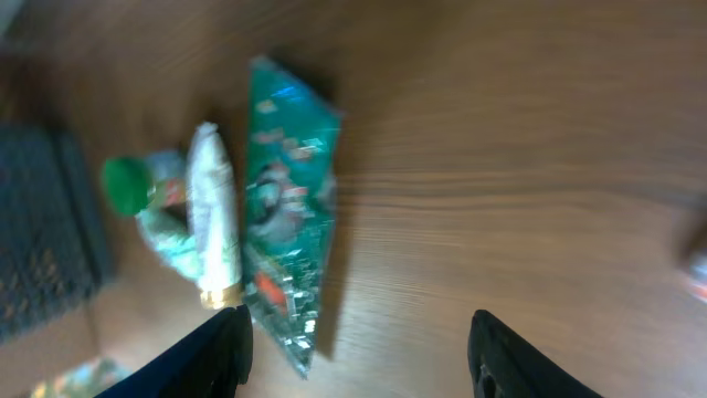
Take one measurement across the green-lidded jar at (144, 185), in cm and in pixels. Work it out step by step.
Actual size ≈ 5.5 cm
Opposite edges: (141, 158), (147, 206)
Size in the image = √((147 − 141)² + (206 − 158)²) = 48 px
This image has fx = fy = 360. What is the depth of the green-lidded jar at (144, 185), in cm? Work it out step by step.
Distance from the camera = focal length × actual size / size in the image = 360 × 5.5 / 48 = 41.2 cm
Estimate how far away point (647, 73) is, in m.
0.181
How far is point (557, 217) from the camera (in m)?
0.220
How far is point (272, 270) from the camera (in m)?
0.377
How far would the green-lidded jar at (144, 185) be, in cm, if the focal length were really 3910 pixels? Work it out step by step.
Distance from the camera = focal length × actual size / size in the image = 3910 × 5.5 / 48 = 448.0 cm
